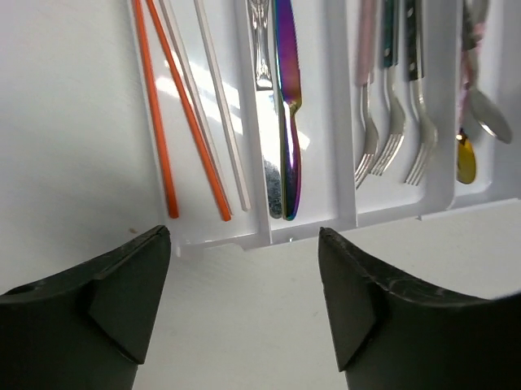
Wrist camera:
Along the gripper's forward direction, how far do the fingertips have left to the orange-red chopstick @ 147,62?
About 15.3 centimeters
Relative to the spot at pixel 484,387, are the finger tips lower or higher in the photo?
Higher
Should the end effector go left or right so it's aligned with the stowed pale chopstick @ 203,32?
Left
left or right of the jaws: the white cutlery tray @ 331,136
Right
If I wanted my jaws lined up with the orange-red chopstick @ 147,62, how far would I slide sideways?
7.8 centimeters to the left
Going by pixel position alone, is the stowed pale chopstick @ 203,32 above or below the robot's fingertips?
Above
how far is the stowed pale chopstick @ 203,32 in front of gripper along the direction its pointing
About 17.9 centimeters
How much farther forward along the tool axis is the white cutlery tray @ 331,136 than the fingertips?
About 15.0 centimeters
